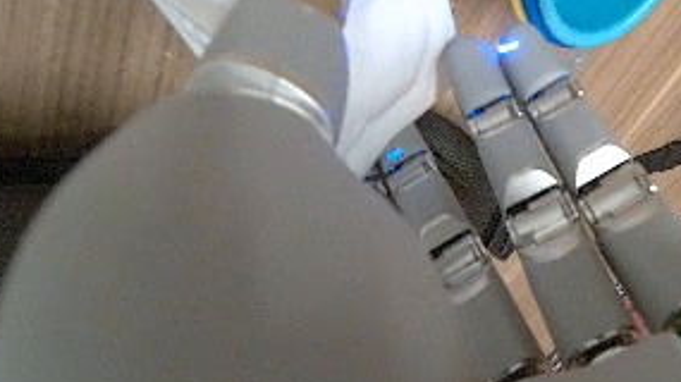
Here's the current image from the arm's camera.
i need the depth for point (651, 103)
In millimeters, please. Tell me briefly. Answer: Around 366 mm.
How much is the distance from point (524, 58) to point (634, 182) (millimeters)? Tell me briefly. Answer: Estimated: 49 mm.
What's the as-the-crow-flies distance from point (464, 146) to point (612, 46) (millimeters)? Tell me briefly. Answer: About 127 mm, straight-line.
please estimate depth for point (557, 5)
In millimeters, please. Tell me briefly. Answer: About 245 mm from the camera.
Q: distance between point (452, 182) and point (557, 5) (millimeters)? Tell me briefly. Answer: Just about 100 mm.
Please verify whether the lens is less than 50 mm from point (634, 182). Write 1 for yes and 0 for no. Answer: 0
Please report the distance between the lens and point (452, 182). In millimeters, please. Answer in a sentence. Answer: It's roughly 294 mm from the lens.
